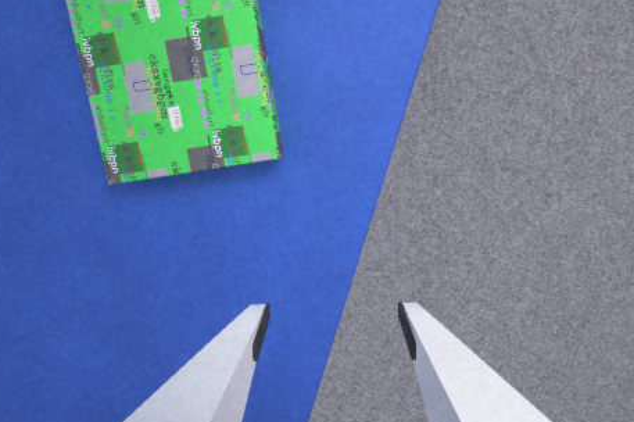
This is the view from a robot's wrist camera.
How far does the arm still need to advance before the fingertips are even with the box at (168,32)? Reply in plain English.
Ignoring sideways offset, the box is ahead of the fingertips along the approach axis by 17.9 cm.
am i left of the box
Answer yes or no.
No.
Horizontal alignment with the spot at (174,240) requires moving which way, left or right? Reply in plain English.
Relative to the gripper, the spot at (174,240) is on the left.
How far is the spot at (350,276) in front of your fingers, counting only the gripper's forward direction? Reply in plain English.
The axial distance from the jaws to the spot at (350,276) is 20.7 cm.
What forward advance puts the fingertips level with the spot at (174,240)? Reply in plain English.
Moving straight along its axis, the tool tip reaches the level of the spot at (174,240) after 20.6 cm.
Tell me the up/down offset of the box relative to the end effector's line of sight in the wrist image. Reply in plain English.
Seen from the wrist camera, the box sits off the gripper axis vertically, at 11.5 cm up.
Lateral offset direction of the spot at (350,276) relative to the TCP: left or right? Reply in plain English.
In this image, the spot at (350,276) sits on the gripper's right.
